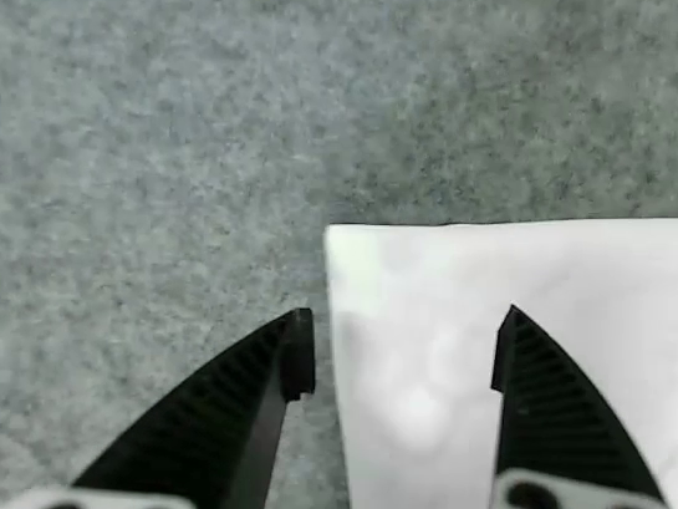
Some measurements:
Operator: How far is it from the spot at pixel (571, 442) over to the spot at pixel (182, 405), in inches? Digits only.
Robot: 2.5
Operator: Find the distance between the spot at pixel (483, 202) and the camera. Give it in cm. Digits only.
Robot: 15.4
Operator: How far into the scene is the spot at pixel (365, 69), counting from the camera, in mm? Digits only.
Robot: 145
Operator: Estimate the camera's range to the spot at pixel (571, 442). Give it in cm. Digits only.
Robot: 8.8
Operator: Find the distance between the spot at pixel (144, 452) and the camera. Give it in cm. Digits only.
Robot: 8.7
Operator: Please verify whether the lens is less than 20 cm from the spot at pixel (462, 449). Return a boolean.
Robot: true
